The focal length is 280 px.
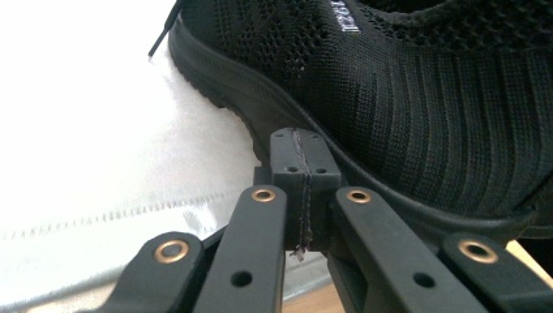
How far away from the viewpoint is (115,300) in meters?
0.049

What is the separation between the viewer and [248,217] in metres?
0.072

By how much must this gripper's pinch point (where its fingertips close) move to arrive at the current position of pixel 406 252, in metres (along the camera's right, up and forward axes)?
(0.017, -0.018, -0.052)

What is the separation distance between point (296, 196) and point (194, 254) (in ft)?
0.133

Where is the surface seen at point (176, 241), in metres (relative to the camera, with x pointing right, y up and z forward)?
(-0.023, -0.019, 0.064)

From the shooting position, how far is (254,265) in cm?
5.6

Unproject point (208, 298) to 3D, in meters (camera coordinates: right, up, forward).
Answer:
(-0.012, -0.025, 0.049)

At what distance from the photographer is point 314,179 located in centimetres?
9.0

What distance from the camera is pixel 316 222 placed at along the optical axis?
3.70 inches

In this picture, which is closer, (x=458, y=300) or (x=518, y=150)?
(x=458, y=300)

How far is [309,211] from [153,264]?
0.051m

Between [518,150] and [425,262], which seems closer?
[425,262]

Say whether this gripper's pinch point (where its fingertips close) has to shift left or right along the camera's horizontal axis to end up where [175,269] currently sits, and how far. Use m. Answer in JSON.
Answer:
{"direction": "left", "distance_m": 0.030}

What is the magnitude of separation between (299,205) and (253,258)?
37 millimetres

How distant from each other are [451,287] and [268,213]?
42 millimetres

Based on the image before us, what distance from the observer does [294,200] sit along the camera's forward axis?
0.092 meters

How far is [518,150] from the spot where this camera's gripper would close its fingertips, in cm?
9.8

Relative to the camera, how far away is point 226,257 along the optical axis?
0.058 meters

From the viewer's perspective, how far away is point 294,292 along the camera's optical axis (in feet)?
0.977

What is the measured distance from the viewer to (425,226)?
0.107 m

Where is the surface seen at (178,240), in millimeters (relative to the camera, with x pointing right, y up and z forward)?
(-23, -19, 64)

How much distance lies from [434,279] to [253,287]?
0.110 ft
